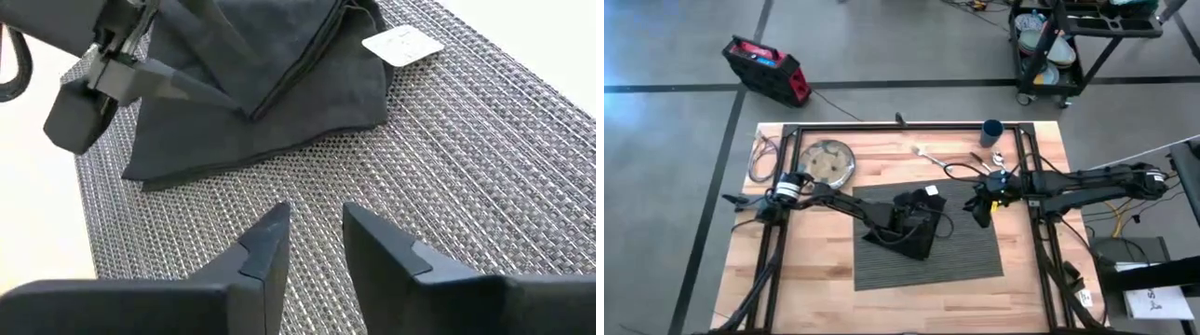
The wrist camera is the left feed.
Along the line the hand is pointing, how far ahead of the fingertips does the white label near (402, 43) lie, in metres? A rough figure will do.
Approximately 0.14 metres.

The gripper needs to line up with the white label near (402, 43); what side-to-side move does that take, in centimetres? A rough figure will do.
Something like 7 centimetres to the right.

